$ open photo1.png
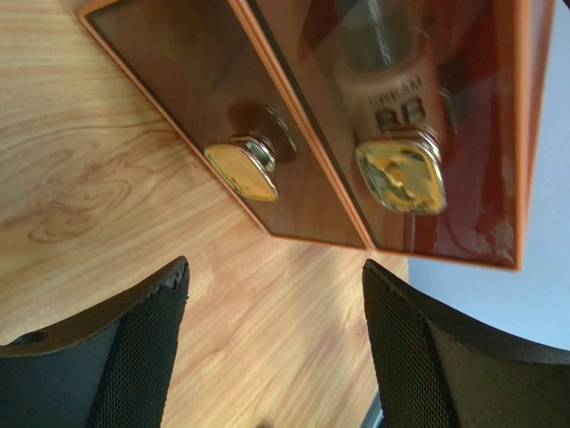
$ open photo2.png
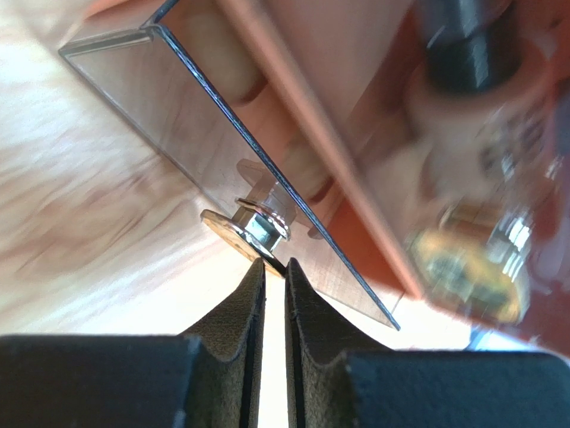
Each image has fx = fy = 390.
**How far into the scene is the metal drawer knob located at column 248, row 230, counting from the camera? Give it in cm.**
roughly 13.2 centimetres

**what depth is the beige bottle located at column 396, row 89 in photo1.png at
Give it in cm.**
roughly 11.8 centimetres

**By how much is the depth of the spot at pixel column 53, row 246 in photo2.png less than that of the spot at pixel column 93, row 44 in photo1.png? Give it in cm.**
2.3 centimetres

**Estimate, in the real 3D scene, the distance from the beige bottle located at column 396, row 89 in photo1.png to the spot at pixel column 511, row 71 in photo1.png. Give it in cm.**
roughly 3.1 centimetres

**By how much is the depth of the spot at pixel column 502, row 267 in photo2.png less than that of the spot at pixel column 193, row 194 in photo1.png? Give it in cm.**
6.5 centimetres

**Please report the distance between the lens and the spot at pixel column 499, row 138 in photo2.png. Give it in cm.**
roughly 13.4 centimetres

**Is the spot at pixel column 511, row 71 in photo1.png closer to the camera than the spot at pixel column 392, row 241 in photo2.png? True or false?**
true

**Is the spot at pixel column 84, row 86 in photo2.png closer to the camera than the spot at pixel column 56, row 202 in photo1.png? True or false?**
true

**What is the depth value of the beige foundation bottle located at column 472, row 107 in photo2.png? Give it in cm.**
roughly 13.3 centimetres

